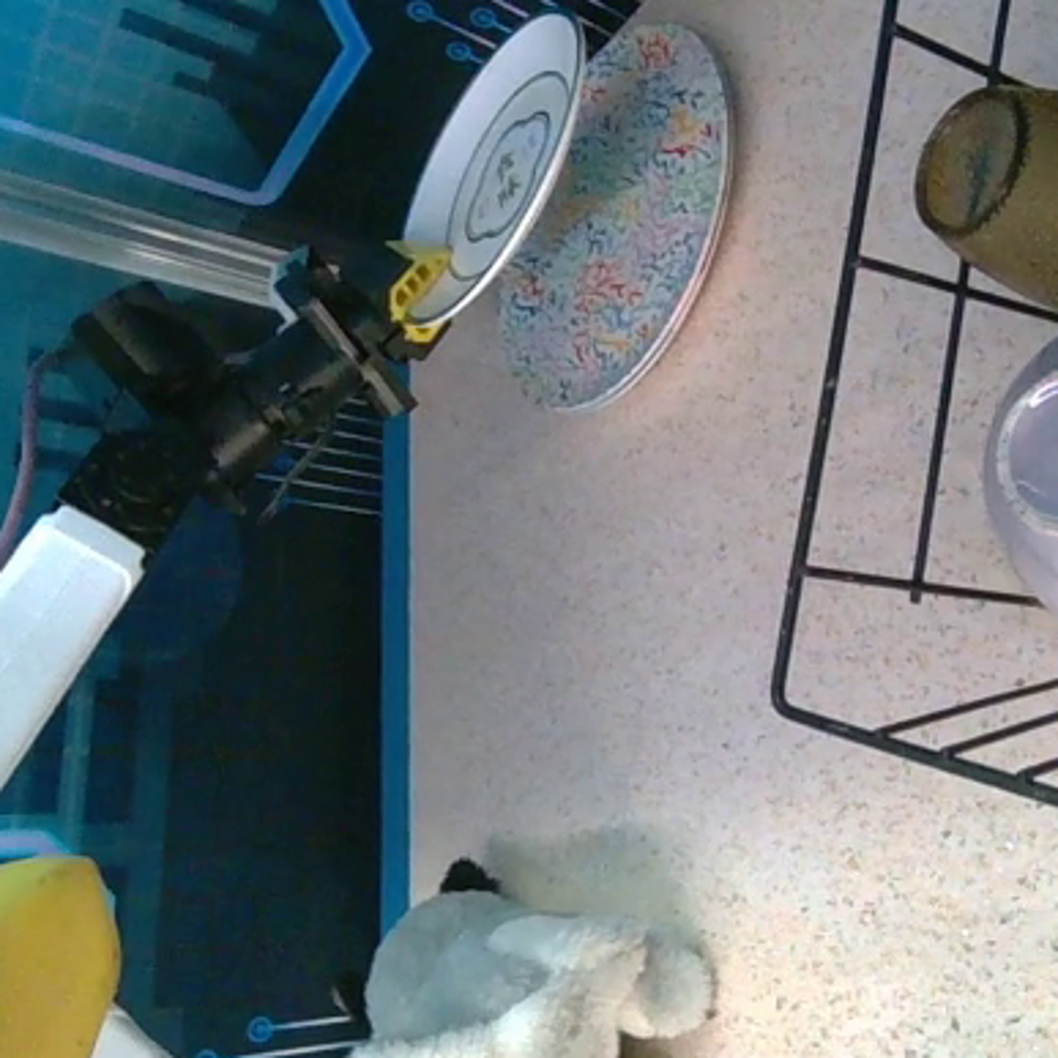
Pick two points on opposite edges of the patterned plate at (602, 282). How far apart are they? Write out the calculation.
Real span ~ 24.4 cm
Opposite edges: (550, 404), (699, 40)
Span in pixels = sqrt((699 - 550)**2 + (404 - 40)**2) = 393 px
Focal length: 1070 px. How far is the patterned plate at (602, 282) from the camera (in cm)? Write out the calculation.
Depth = focal length * real span / span in pixels = 1070 * 24.4 / 393 = 66.4 cm
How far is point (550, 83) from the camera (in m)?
0.625
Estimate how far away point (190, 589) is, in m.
0.873
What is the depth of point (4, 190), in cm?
85.7
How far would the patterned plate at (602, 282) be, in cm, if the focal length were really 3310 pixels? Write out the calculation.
Depth = focal length * real span / span in pixels = 3310 * 24.4 / 393 = 205.5 cm
